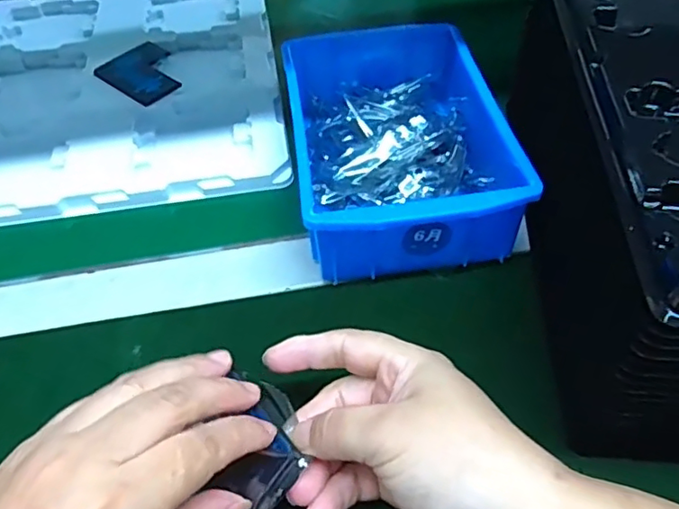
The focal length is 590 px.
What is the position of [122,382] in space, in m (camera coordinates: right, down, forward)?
(-0.084, 0.050, 0.228)

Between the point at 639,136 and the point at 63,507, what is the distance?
26.0 centimetres

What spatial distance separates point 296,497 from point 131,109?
35.6 centimetres

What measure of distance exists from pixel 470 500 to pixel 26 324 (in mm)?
287

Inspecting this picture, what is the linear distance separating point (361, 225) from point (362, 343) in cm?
7.9

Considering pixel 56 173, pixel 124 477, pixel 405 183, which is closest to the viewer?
pixel 124 477

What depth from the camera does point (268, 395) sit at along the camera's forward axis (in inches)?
10.65

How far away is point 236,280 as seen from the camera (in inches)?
14.71

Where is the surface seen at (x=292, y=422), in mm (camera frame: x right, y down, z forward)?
(-21, 74, 261)

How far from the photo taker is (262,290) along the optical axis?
14.51 inches

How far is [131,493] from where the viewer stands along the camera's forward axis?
18.7 centimetres

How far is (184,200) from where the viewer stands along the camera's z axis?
0.428 metres

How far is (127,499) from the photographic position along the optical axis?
186 millimetres

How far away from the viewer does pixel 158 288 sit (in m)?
0.372

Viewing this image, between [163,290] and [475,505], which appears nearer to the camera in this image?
[475,505]

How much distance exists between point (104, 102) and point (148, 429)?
1.182 ft

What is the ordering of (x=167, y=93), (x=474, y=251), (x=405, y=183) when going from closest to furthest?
(x=474, y=251) < (x=405, y=183) < (x=167, y=93)

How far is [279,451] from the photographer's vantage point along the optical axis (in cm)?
24.4

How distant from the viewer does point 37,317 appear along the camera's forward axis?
0.362 m

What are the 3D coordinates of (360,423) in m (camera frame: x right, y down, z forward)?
(0.008, 0.064, 0.223)

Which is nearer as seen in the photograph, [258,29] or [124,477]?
[124,477]

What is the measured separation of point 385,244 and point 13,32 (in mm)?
473

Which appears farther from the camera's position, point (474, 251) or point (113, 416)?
point (474, 251)
